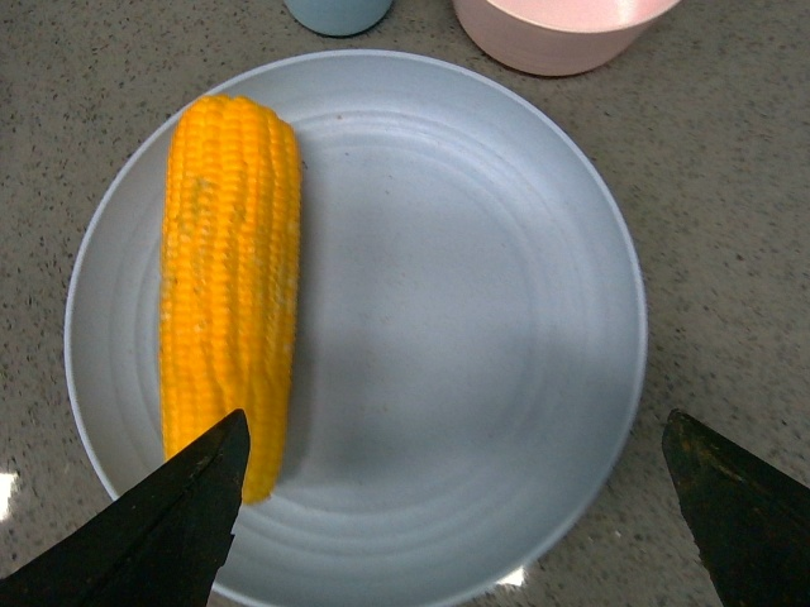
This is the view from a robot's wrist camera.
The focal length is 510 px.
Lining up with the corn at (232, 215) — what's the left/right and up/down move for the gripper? left: 7.0 cm, then up: 0.9 cm
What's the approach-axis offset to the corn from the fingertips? 9.5 cm
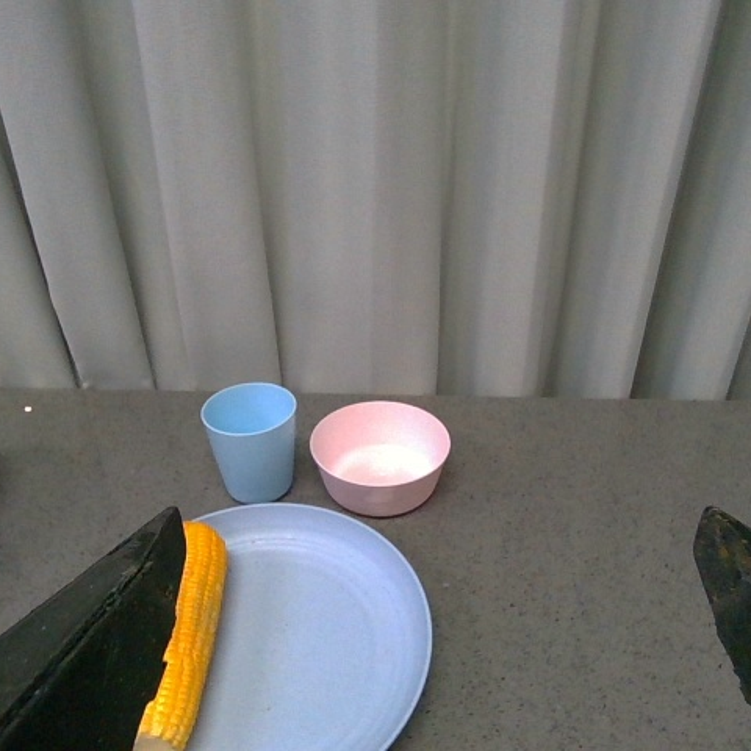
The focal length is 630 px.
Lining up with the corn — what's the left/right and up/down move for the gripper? left: 12.0 cm, then down: 25.2 cm
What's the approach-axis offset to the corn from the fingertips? 12.0 cm
